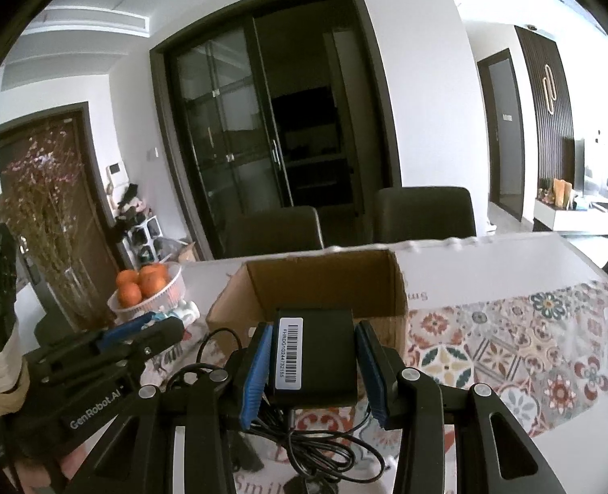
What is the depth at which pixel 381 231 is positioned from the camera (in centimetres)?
85.6

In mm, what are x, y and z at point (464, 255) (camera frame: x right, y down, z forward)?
(411, 14, 543)

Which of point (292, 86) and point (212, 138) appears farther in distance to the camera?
point (212, 138)

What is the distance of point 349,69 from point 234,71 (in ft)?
2.517

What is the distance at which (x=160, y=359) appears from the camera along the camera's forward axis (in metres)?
0.365

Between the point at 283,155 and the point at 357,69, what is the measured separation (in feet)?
2.577

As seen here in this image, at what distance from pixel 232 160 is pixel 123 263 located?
128.1 cm

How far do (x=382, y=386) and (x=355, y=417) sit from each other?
0.856 feet

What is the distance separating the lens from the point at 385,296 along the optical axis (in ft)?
1.205

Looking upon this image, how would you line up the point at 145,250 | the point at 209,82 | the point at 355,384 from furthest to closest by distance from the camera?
the point at 145,250, the point at 209,82, the point at 355,384

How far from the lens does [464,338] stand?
325mm

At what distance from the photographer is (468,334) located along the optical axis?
328mm

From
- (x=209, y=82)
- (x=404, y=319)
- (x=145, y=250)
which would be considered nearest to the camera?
(x=404, y=319)

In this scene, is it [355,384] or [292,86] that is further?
[292,86]

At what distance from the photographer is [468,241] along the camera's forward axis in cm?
59.9

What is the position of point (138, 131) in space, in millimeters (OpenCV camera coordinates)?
(-1341, -955, 1523)

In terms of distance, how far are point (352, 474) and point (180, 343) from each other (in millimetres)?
374

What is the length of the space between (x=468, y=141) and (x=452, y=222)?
826 millimetres

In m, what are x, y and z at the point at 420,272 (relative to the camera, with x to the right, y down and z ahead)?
(0.268, 0.057, 0.525)

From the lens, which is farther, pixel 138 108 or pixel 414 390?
pixel 138 108

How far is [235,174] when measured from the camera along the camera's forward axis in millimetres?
1681

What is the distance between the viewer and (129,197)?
168.8 centimetres

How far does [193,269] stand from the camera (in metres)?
0.802
